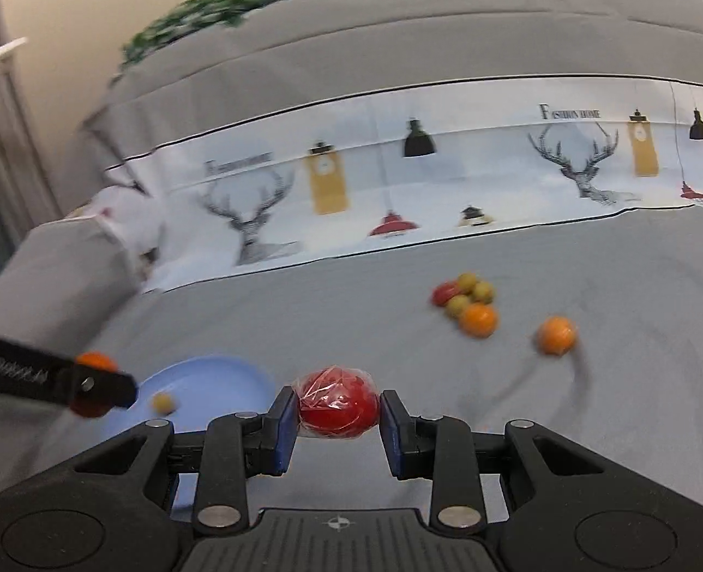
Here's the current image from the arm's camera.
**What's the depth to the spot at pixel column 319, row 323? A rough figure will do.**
Looks like 0.50 m.

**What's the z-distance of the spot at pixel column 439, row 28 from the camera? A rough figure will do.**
That's 0.59 m.

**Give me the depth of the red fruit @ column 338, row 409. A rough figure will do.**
0.13 m from the camera.

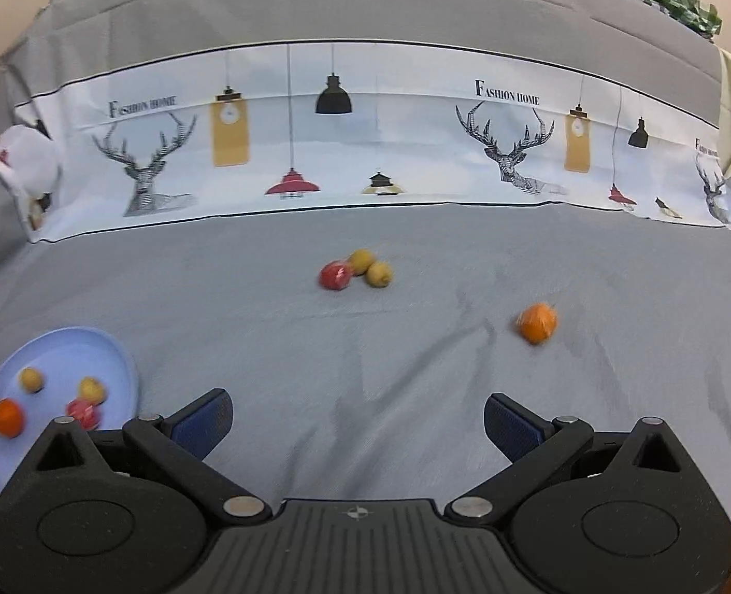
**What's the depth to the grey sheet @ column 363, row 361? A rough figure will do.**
Looks like 0.34 m.

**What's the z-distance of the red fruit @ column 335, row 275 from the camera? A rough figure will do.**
That's 0.40 m.

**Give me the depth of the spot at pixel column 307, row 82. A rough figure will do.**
0.53 m from the camera.

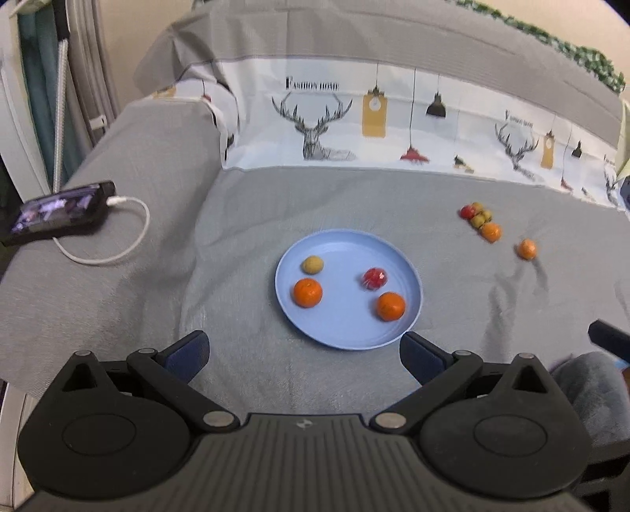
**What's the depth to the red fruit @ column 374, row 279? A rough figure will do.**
Looks like 0.39 m.

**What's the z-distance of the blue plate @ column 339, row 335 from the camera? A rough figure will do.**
That's 0.35 m.

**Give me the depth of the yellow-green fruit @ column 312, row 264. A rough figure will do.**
0.40 m from the camera.

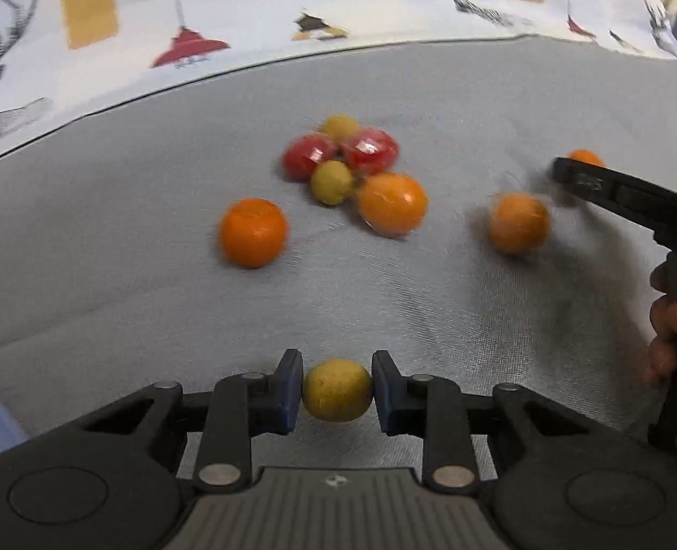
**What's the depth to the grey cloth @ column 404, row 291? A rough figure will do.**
Looks like 0.21 m.

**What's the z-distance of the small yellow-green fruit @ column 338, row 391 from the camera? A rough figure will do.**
That's 0.13 m.

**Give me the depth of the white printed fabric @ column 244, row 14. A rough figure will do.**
0.35 m from the camera.

